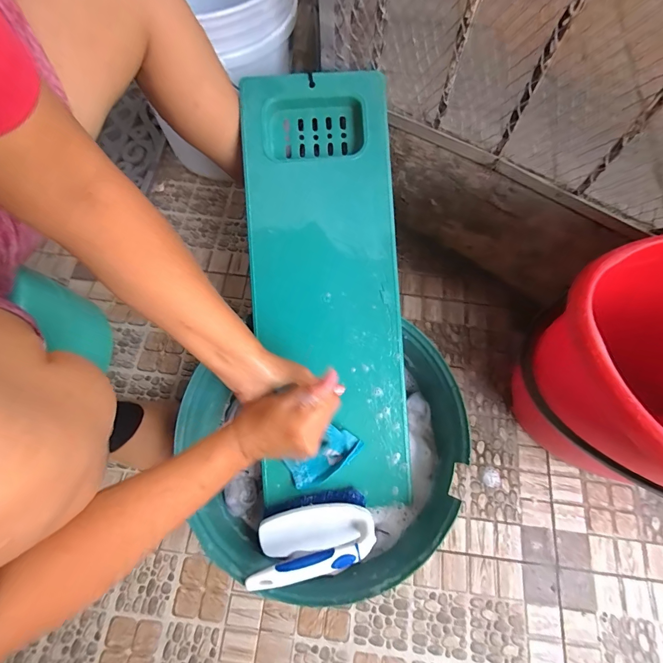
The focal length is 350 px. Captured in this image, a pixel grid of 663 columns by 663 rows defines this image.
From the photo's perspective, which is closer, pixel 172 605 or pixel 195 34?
pixel 195 34

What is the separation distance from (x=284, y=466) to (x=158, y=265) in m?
0.299

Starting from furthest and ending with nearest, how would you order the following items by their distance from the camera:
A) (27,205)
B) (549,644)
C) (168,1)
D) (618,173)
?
(549,644), (618,173), (168,1), (27,205)

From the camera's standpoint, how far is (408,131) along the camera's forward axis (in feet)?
1.724

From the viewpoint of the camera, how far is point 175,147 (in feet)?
2.438

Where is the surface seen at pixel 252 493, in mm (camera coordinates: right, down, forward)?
(-110, 226, 496)

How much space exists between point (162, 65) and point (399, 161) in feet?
1.163

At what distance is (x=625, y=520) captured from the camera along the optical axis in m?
0.513

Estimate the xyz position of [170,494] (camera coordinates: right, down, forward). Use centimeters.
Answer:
(-13.1, 13.3, 28.8)

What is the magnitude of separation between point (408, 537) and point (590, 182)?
1.621 feet

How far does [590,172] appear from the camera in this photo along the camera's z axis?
42.8cm

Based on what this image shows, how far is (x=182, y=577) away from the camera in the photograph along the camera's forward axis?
0.491 meters

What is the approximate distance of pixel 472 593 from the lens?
48.5 cm

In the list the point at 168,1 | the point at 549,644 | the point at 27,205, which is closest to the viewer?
the point at 27,205

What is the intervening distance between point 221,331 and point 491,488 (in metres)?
0.464

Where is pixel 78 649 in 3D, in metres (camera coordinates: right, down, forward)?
(-0.330, 0.415, 0.462)

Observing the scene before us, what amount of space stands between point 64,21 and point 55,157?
0.213m

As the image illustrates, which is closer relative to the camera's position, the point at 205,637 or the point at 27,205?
the point at 27,205

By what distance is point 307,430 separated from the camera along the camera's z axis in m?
0.311

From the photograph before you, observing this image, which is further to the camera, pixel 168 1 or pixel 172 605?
pixel 172 605

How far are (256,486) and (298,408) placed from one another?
0.836ft

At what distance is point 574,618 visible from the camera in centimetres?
47.4

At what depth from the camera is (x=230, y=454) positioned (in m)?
0.316
